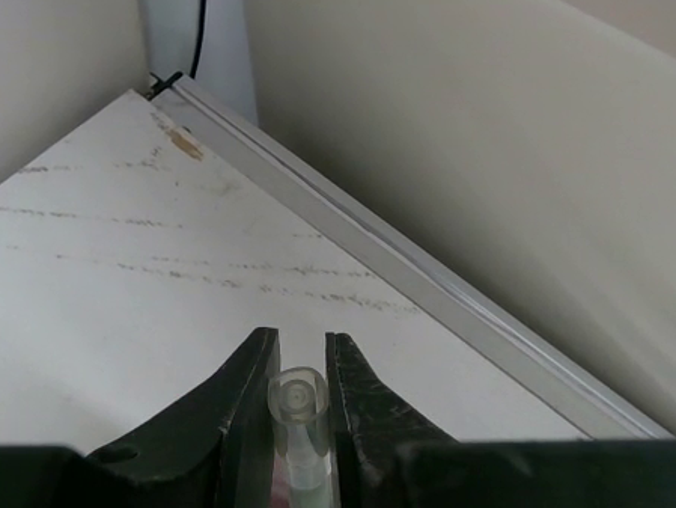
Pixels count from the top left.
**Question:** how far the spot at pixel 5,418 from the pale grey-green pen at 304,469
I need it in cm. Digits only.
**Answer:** 24.0

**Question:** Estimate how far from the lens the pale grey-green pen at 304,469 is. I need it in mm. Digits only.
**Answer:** 126

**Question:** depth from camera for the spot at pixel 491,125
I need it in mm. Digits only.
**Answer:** 338

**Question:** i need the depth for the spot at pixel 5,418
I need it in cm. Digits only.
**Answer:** 29.5

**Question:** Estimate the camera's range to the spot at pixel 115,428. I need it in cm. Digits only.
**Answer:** 30.6

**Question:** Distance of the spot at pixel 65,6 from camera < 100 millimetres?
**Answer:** No

